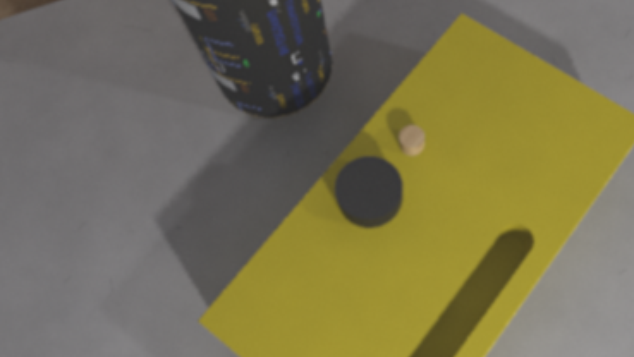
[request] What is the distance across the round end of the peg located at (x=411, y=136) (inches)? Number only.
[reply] 0.5
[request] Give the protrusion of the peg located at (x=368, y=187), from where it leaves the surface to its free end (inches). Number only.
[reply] 0.5
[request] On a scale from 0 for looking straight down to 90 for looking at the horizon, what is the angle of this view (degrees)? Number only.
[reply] 25
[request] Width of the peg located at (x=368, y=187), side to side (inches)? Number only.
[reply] 1.2
